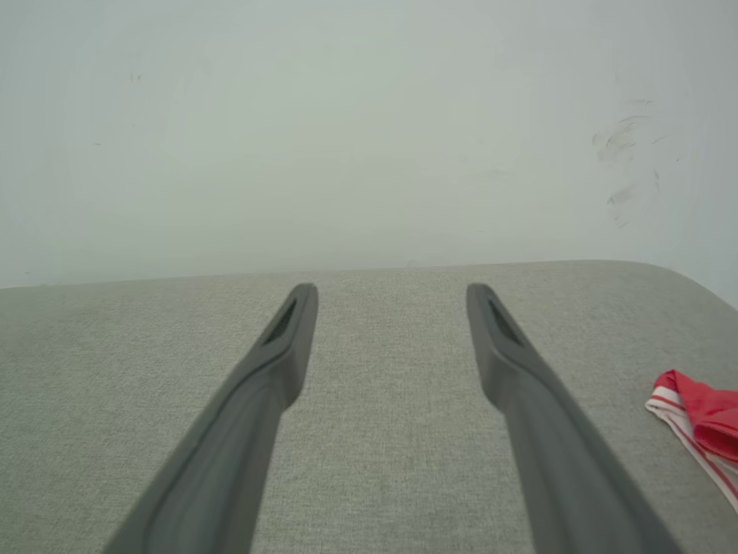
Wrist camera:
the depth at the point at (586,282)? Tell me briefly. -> I'd say 15.8 inches.
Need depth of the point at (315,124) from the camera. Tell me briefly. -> The depth is 23.0 inches.
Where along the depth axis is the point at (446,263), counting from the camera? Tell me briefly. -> That's 26.2 inches.
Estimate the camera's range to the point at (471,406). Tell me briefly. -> The camera is 10.1 inches from the point at (471,406).
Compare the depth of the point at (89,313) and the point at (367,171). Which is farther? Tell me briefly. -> The point at (367,171), by depth.
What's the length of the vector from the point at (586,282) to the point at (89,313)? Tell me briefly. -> I'd say 21.9 inches.
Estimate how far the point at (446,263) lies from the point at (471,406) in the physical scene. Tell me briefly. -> Looks like 16.9 inches.
